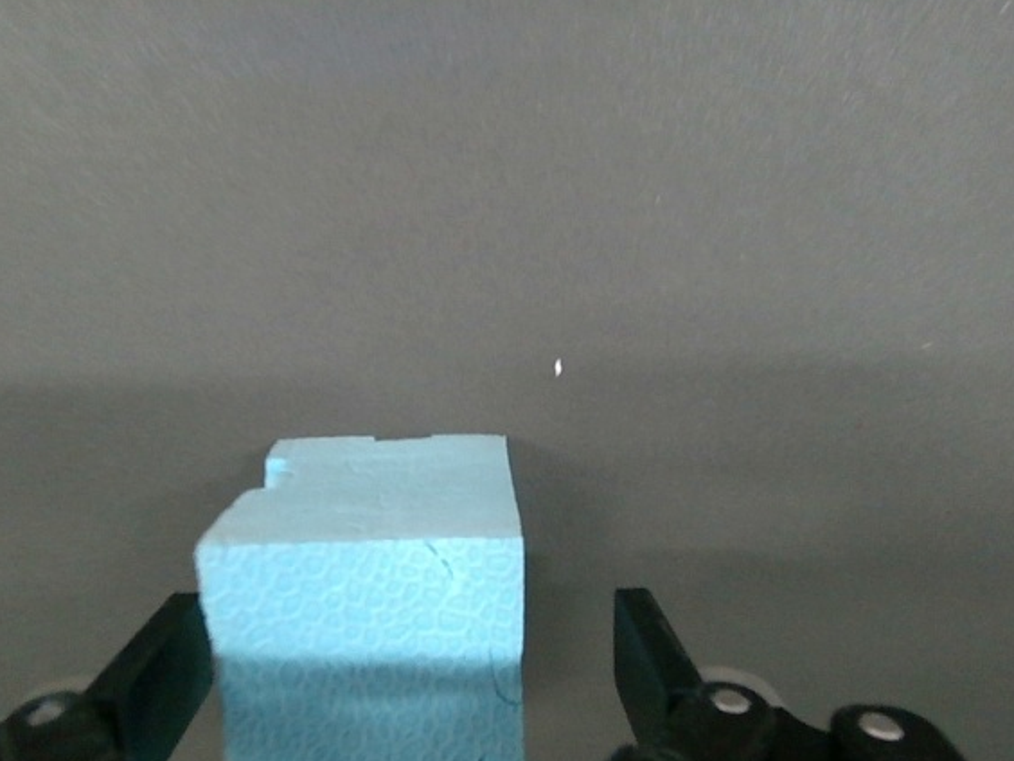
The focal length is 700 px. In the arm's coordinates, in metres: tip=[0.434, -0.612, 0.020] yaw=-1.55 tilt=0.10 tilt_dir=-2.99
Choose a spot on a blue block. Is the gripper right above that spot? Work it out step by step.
Blue block: at (365, 625)
Where the gripper would land: (414, 636)
Error right in the picture ≈ -0.008 m
Error up in the picture ≈ 0.022 m
Picture right, in the arm's axes = (cos(yaw), sin(yaw)) = (cos(-1.55), sin(-1.55)) = (0.021, -1.000)
Picture up, in the arm's axes = (-sin(yaw), cos(yaw)) = (1.000, 0.021)
Move = error right × picture right + error up × picture up = -0.008 × (0.021, -1.000) + 0.022 × (1.000, 0.021) = (0.022, 0.008) m
Goal = tip + move = (0.434, -0.612) + (0.022, 0.008) = (0.456, -0.604) m
Length of the move = √(0.022² + 0.008²) = 0.023 m
Lined up (within 0.02 m)? 0.023 ≥ 0.02, so no
